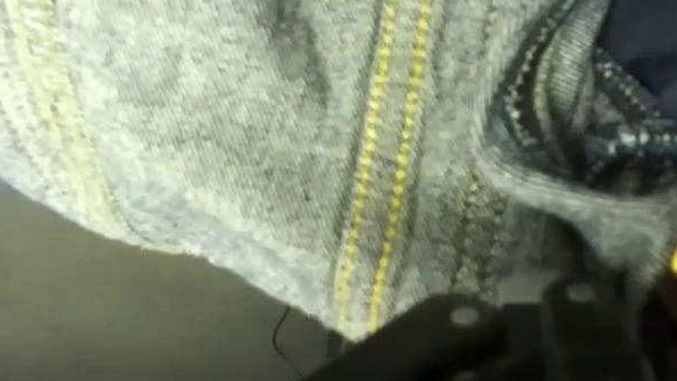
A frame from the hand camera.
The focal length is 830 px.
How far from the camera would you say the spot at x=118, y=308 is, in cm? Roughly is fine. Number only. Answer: 283
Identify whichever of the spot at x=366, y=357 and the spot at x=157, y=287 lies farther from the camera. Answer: spot at x=157, y=287
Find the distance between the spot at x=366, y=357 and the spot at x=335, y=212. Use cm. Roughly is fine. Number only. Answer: 8
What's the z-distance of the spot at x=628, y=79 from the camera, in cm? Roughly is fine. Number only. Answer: 16
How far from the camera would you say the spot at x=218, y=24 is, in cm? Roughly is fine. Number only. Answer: 18
